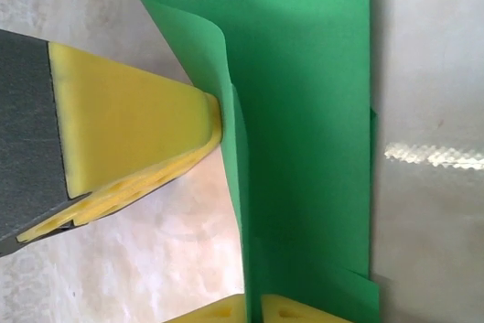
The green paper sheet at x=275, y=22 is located 78 millimetres from the end effector's fingertips.
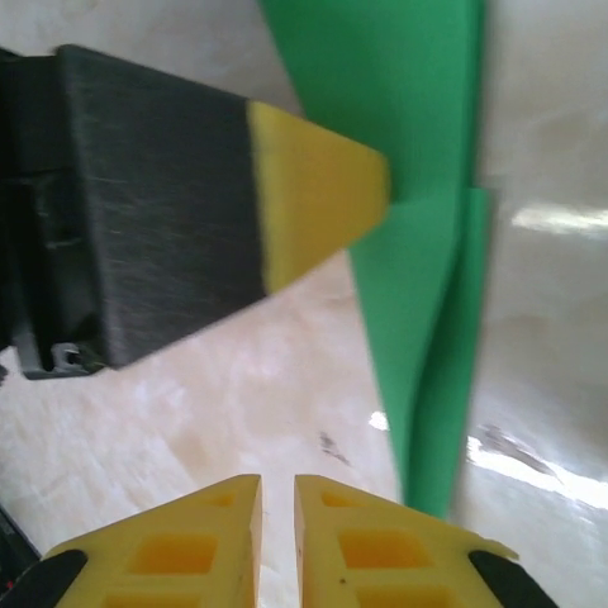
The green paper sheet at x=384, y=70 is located 100 millimetres from the end effector's fingertips.
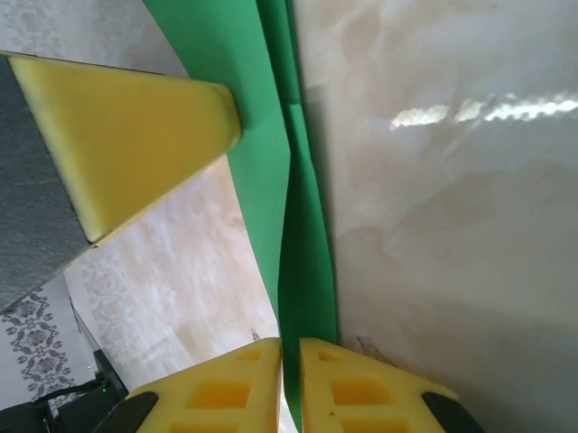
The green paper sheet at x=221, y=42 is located 82 millimetres from the end effector's fingertips.
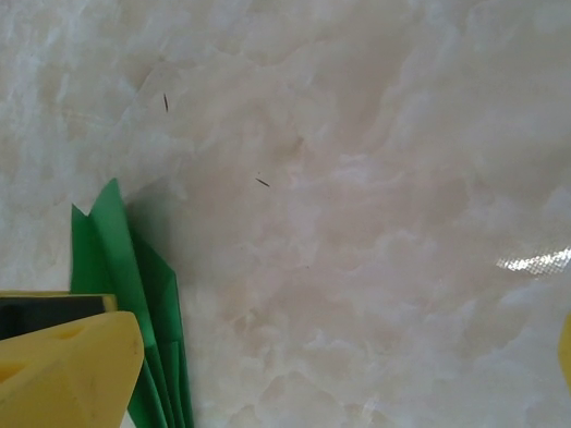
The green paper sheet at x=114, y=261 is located 198 millimetres from the end effector's fingertips.
